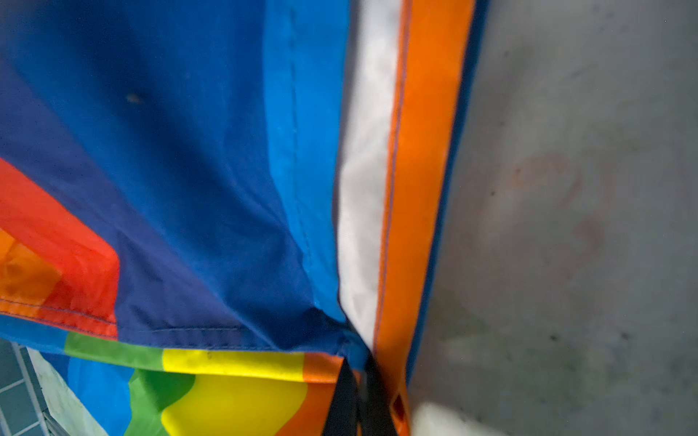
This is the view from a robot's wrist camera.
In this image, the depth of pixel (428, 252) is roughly 7.8 centimetres.
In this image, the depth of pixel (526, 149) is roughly 6.3 centimetres.
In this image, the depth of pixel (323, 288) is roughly 9.7 centimetres.
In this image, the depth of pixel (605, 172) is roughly 5.7 centimetres.
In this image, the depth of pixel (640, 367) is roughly 6.1 centimetres.
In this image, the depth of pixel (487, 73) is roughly 6.2 centimetres.
